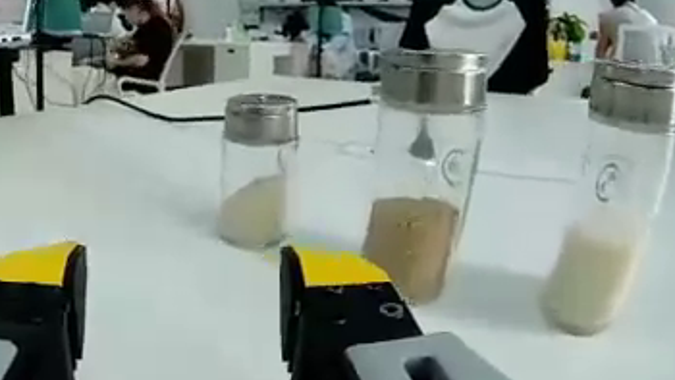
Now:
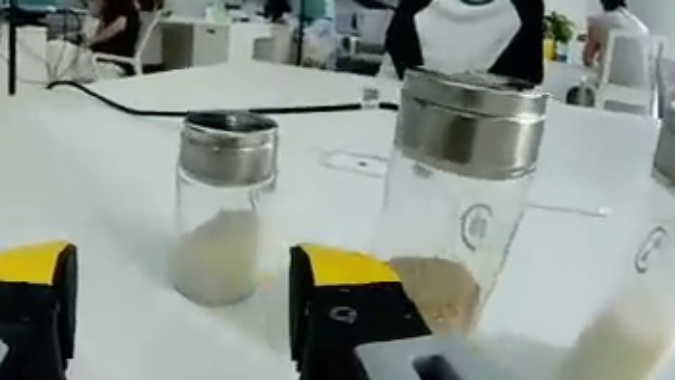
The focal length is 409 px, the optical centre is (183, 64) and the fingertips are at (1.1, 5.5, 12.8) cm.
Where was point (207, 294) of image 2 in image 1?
[247, 238]
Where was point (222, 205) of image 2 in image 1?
[256, 174]
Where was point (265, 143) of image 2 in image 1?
[288, 111]
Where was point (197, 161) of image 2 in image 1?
[236, 127]
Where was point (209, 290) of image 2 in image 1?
[248, 234]
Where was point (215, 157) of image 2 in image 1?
[249, 122]
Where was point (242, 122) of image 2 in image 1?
[268, 97]
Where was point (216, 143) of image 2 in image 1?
[249, 112]
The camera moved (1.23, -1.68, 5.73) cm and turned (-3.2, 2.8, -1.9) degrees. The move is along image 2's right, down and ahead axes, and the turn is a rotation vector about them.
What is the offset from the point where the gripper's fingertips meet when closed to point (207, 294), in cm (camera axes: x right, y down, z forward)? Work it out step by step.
Same point in image 1: (247, 238)
Lens distortion: too large to triangulate
Estimated depth ≈ 17.2 cm
Right of the camera ≈ 1.1 cm
Down from the camera ≈ 10.9 cm
Offset = (right, down, depth) − fingertips = (1.1, 10.9, 17.2) − (1.1, 5.5, 12.8) = (0.0, 5.4, 4.4) cm
Between the fingers? no
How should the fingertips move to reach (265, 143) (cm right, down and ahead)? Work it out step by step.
Same point in image 1: (288, 111)
Lens distortion: small
Corrected for the turn = (288, 111) rotated by (3.2, -2.8, 1.9) degrees = (265, 91)
Disparity in y = 91 − 143 = -52 px
Pixels from centre = 91 − 64 = 27 px
Depth = (focal length × move down − pixels from centre × move ahead) ÷ disparity = (409 × (-1.68) − 27 × 5.73) ÷ (-52) = (-687.12 − 154.71) ÷ (-52) = -841.83 ÷ (-52) = 16.2 cm
Right of the camera = (x − centre x) × depth ÷ focal length = (265 − 183) × 16.2 ÷ 409 = 3.2 cm
Down from the camera = (y − centre y) × depth ÷ focal length = (143 − 64) × 16.2 ÷ 409 = 3.1 cm
Offset = (right, down, depth) − fingertips = (3.2, 3.1, 16.2) − (1.1, 5.5, 12.8) = (2.1, -2.4, 3.4) cm
Between the fingers? no
